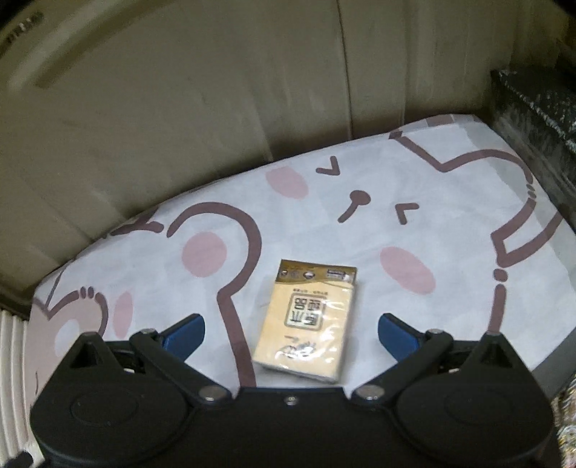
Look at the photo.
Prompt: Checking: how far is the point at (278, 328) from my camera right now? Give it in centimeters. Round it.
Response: 15 centimeters

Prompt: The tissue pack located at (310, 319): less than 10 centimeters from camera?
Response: No

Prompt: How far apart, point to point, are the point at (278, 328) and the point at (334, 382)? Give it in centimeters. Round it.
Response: 5 centimeters

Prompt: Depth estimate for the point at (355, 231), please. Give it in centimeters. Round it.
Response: 21 centimeters

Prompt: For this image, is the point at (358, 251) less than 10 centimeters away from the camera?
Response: No

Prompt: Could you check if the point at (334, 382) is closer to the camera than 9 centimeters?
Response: No

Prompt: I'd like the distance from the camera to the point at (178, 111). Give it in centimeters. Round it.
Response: 20 centimeters

